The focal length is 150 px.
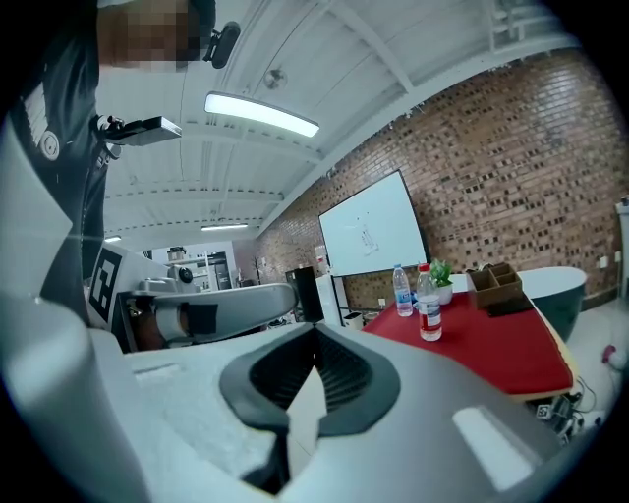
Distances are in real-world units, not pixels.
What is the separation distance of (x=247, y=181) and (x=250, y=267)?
3.478 m

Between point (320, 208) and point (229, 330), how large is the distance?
258.0 cm

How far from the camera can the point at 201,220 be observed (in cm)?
368.8

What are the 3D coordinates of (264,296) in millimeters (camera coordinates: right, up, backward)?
(-36, -33, -100)

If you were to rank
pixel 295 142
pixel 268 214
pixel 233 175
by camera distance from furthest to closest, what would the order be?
pixel 268 214 → pixel 233 175 → pixel 295 142

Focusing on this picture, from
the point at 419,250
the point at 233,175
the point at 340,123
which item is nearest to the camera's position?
the point at 419,250

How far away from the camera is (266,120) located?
3.895 ft

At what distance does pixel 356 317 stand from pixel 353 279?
1.876ft

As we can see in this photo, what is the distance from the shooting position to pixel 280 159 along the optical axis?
7.840 feet

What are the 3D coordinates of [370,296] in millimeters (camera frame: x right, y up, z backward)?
(773, -647, -1973)

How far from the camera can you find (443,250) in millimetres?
1202

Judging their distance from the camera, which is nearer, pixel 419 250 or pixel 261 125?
pixel 419 250

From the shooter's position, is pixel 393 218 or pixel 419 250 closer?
pixel 419 250

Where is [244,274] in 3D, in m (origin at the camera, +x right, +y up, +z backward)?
(-2.635, -0.897, -5.160)

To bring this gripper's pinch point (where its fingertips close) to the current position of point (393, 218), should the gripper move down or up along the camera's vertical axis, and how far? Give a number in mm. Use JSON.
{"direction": "up", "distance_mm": 360}

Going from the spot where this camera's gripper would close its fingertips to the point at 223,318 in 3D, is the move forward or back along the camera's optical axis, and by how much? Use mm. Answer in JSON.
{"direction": "back", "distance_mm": 22}

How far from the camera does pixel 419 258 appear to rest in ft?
3.806

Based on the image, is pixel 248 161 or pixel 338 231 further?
pixel 248 161

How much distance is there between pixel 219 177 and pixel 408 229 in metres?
3.080

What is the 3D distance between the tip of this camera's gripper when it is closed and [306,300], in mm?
2703

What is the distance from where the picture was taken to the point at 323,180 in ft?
7.855

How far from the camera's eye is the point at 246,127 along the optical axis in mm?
1379

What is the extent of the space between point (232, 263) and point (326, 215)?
15.387 ft

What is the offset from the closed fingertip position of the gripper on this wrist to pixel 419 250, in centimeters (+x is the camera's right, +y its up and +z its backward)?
(92.7, 5.7, -104.9)

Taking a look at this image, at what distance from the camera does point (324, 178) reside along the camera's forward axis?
2.368 m

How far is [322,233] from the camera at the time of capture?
6.907ft

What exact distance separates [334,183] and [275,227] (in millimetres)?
2352
